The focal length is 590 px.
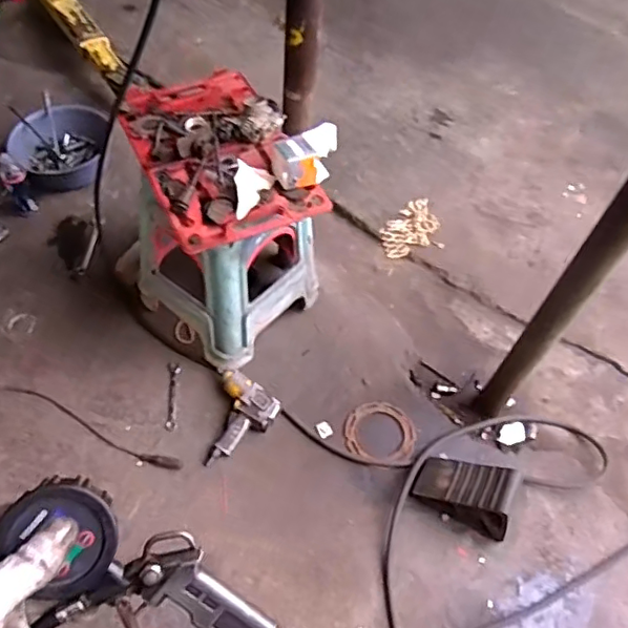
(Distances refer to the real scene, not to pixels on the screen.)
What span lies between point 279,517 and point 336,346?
528mm

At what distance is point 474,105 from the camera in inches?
96.48

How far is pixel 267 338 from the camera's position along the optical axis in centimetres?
174.9

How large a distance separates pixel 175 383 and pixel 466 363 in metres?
0.881

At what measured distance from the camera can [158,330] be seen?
179.4 centimetres

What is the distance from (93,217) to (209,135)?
85.4 cm

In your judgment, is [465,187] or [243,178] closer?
[243,178]

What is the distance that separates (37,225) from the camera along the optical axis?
6.667 ft

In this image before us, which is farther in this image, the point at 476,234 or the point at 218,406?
the point at 476,234

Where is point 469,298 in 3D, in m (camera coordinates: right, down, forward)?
(0.534, -0.052, 2.031)

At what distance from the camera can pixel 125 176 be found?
6.810ft

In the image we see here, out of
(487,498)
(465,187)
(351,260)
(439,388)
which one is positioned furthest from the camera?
(465,187)

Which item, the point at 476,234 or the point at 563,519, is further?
the point at 476,234

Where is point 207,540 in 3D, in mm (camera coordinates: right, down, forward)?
(-258, 548, 1437)

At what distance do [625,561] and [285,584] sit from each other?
855mm

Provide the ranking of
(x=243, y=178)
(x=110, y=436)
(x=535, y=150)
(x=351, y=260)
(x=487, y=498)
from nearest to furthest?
(x=243, y=178), (x=487, y=498), (x=110, y=436), (x=351, y=260), (x=535, y=150)

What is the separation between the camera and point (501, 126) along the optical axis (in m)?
2.576

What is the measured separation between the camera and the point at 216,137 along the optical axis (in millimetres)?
1352

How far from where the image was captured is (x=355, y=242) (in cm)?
210.4

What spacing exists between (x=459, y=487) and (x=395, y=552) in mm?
221

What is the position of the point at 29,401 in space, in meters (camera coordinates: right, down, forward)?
(-0.793, 0.245, 1.657)

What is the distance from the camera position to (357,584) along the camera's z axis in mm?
1414

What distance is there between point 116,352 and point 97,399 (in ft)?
0.555
